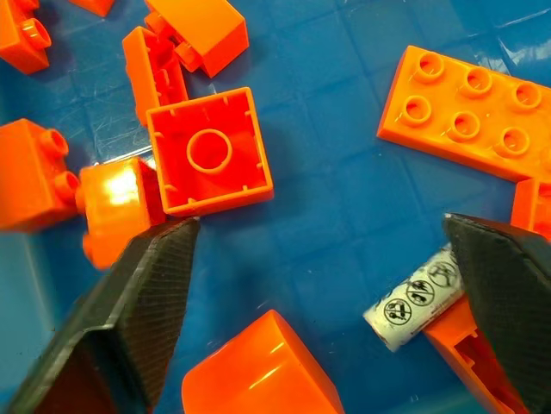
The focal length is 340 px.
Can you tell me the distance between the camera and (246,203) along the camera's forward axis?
113mm

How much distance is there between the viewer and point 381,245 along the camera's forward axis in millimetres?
117

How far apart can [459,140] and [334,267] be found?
0.059 meters

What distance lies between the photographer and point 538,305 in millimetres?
67

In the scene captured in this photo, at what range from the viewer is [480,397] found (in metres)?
0.097

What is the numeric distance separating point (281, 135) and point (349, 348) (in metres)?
0.077

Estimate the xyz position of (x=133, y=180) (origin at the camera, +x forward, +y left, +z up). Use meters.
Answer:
(0.101, 0.041, 0.008)

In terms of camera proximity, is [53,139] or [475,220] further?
[53,139]

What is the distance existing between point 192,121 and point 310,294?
0.069 metres

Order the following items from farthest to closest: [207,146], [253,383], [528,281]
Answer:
[207,146]
[253,383]
[528,281]

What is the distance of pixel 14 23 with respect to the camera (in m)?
0.114

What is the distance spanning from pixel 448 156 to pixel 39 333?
15.0 centimetres

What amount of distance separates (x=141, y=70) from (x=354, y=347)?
0.383 ft

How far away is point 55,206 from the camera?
0.333 ft

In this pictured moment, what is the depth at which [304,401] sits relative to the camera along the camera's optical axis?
85 millimetres

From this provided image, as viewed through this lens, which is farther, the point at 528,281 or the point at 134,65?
the point at 134,65

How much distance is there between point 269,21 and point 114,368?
126 millimetres

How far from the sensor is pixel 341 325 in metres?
0.114

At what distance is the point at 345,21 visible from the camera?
0.429ft

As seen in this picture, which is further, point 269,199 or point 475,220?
point 269,199

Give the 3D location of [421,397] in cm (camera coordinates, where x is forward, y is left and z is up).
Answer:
(10.9, -4.9, -6.2)

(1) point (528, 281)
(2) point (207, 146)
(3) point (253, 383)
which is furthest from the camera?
(2) point (207, 146)

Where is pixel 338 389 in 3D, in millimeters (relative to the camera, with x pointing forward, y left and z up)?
(110, -22, -60)
